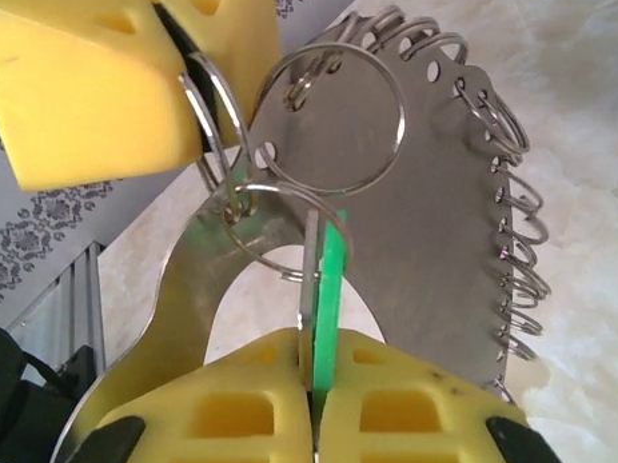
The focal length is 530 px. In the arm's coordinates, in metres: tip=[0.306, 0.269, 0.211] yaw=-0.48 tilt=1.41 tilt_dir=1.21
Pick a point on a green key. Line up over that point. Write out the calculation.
Green key: at (330, 276)
Spot straight below the gripper: below the picture
Offset right in the picture ≈ 0.019 m
Offset up in the picture ≈ -0.008 m (measured in the arm's xy plane; from this camera angle, the point appears above the landing spot)
Picture right, in the arm's axes = (cos(yaw), sin(yaw)) = (cos(-0.48), sin(-0.48)) = (0.887, -0.462)
Picture up, in the arm's axes = (-sin(yaw), cos(yaw)) = (0.462, 0.887)
Move = offset right × picture right + offset up × picture up = 0.019 × (0.887, -0.462) + (-0.008) × (0.462, 0.887) = (0.013, -0.016) m
Target = tip + move = (0.306, 0.269) + (0.013, -0.016) = (0.319, 0.253) m
Distance to move = √(0.013² + (-0.016)²) = 0.021 m
Lined up to begin with (within 0.02 m)? 0.021 ≥ 0.02, so no
